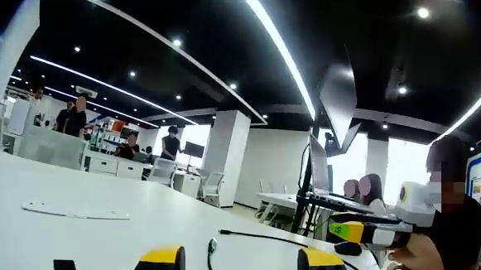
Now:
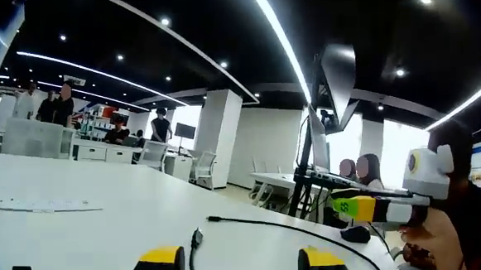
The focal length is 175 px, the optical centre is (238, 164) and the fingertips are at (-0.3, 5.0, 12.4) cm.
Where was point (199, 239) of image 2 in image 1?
[214, 246]
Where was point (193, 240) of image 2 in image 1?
[209, 247]
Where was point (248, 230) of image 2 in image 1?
[254, 243]
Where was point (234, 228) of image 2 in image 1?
[242, 240]
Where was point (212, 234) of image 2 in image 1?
[224, 245]
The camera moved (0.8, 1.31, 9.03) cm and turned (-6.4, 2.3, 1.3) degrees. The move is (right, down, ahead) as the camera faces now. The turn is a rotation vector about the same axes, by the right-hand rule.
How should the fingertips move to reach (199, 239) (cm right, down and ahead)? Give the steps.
In image 1: (214, 246)
Lens distortion: too large to triangulate
Estimated depth ≈ 27.1 cm
Right of the camera ≈ -6.6 cm
Down from the camera ≈ 12.6 cm
From the fingertips = (right, down, depth) - fingertips = (-6.6, 12.6, 27.1) - (-0.3, 5.0, 12.4) = (-6.3, 7.6, 14.7) cm
If I closed now, would that point be between the fingertips? no
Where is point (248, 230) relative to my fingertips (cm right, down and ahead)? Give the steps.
In image 1: (254, 243)
Lens distortion: too large to triangulate
Estimated depth ≈ 37.1 cm
Right of the camera ≈ 2.4 cm
Down from the camera ≈ 14.8 cm
From the fingertips = (right, down, depth) - fingertips = (2.4, 14.8, 37.1) - (-0.3, 5.0, 12.4) = (2.7, 9.8, 24.7) cm
If I closed now, would that point be between the fingertips? no
